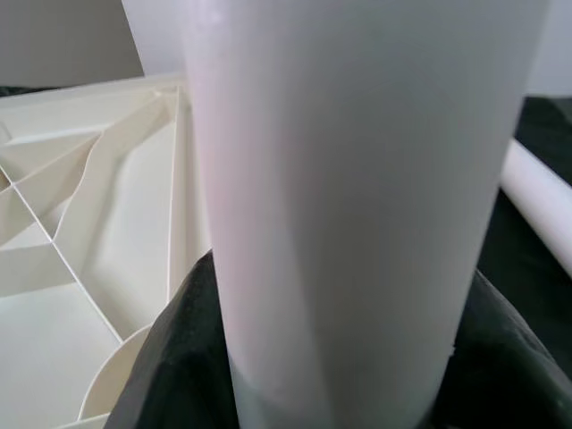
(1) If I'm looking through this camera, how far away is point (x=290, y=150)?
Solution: 0.046 m
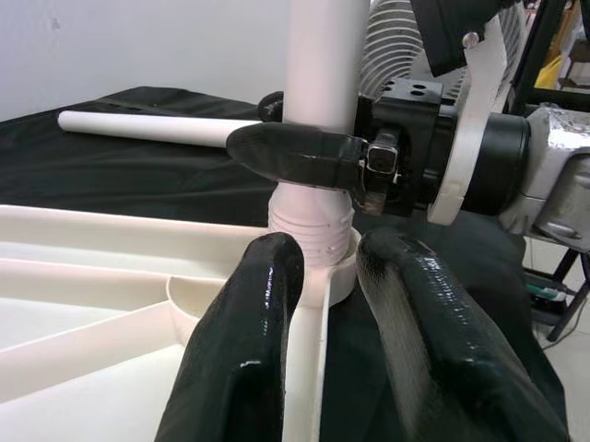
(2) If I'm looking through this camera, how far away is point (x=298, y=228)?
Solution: 0.200 m
